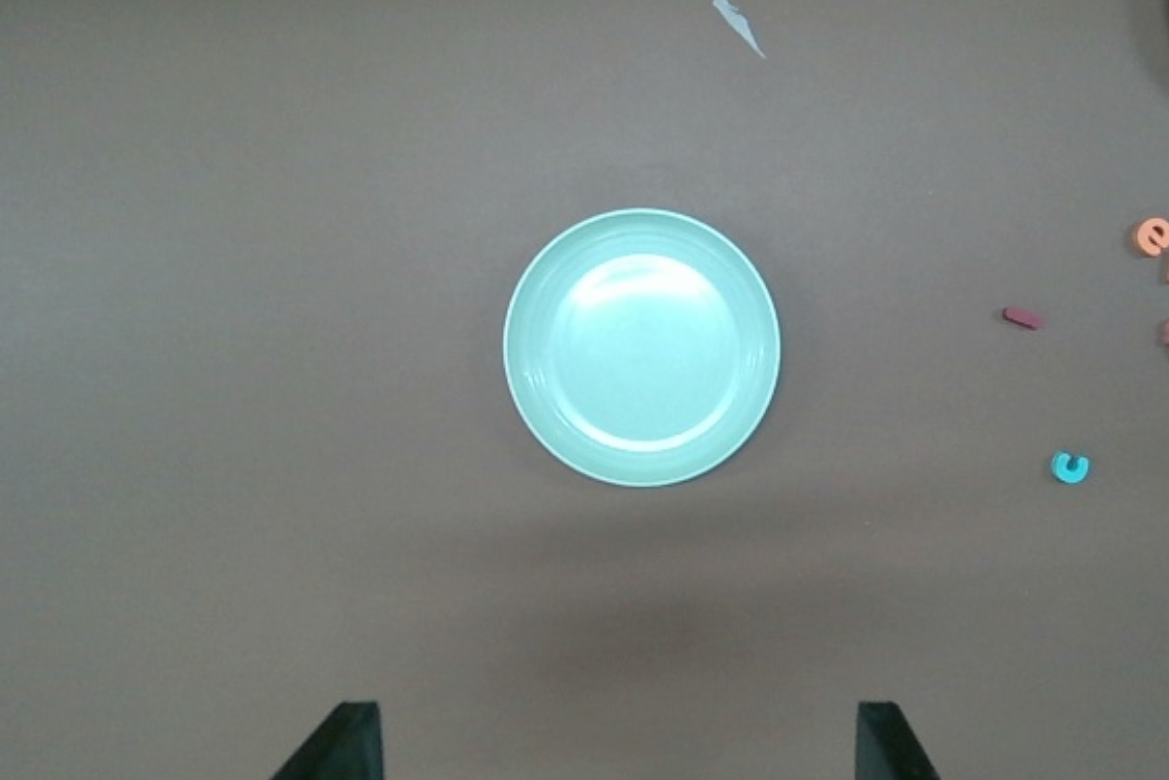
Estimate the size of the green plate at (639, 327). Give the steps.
Physical size ≈ 19.8 cm
Opposite edges: (641, 209), (641, 485)
Size in pixels = 485 − 209 = 276 px
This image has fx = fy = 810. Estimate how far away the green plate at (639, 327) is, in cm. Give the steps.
Depth = focal length × physical size / size in pixels = 810 × 19.8 / 276 = 58.1 cm
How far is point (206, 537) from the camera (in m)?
0.616
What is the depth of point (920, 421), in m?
0.602
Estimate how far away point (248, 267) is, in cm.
59.5
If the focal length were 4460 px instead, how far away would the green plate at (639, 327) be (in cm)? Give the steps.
Depth = focal length × physical size / size in pixels = 4460 × 19.8 / 276 = 320.0 cm
